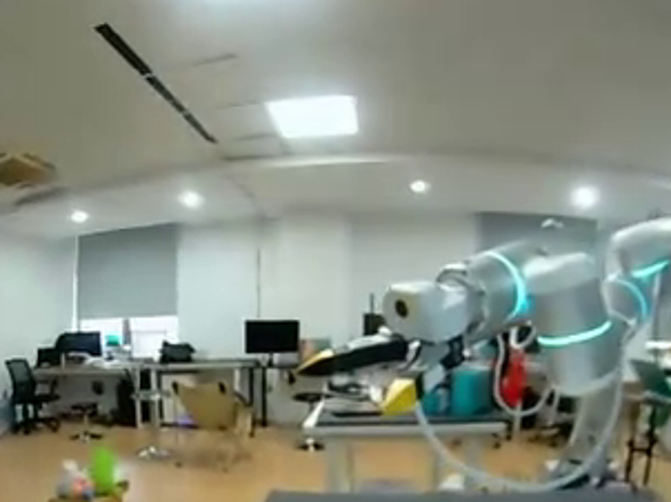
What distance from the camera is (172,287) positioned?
534.4 centimetres

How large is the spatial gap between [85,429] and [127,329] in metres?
1.31

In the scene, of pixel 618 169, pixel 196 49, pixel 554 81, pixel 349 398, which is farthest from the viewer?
pixel 618 169

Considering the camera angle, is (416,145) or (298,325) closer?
(416,145)

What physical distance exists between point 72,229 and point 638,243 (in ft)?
19.50

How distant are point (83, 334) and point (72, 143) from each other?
277.2 centimetres

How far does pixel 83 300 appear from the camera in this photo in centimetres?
536.0

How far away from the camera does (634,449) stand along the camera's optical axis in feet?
6.95

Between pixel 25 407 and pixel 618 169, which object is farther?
pixel 25 407

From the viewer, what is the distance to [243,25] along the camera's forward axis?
2.26 meters

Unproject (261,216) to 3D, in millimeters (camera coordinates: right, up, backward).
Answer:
(-866, 423, -5522)

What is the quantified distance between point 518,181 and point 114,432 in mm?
4941

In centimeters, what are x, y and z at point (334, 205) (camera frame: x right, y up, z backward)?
(-1.2, 52.4, -536.1)

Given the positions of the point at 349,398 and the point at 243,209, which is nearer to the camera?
the point at 349,398

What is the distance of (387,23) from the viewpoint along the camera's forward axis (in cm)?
229.7

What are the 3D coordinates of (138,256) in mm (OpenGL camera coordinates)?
(-2388, 21, -5435)

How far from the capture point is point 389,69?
2776 millimetres

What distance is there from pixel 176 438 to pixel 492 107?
162.31 inches

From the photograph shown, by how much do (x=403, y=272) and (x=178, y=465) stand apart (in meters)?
3.18

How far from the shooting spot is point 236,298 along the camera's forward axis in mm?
5312

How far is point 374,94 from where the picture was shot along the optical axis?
3.08 m

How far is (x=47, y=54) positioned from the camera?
2.14 metres

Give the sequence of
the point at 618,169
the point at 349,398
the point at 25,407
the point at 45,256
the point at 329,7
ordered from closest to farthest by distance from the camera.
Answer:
the point at 349,398 → the point at 329,7 → the point at 618,169 → the point at 25,407 → the point at 45,256
